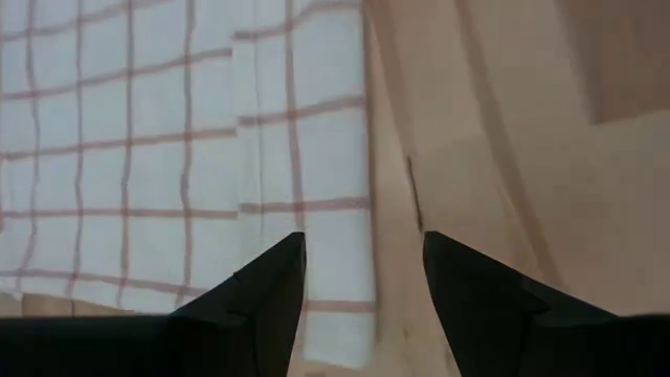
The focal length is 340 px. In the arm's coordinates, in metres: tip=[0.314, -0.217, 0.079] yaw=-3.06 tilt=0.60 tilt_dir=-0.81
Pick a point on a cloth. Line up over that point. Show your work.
Cloth: at (184, 134)
Going straight down, the gripper lands at: (418, 240)
Error right in the image ≈ -0.177 m
Error up in the image ≈ 0.079 m
Image right, in the arm's axes = (cos(yaw), sin(yaw)) = (cos(-3.06), sin(-3.06)) = (-0.997, -0.082)
Image up, in the arm's axes = (-sin(yaw), cos(yaw)) = (0.082, -0.997)
Move = error right · image right + error up · image up = -0.177 · (-0.997, -0.082) + 0.079 · (0.082, -0.997) = (0.183, -0.064) m
New position = tip + move = (0.314, -0.217) + (0.183, -0.064) = (0.497, -0.281) m
Length of the move = √(0.183² + (-0.064)²) = 0.194 m
Already lined up (within 0.02 m)? 0.194 ≥ 0.02, so no
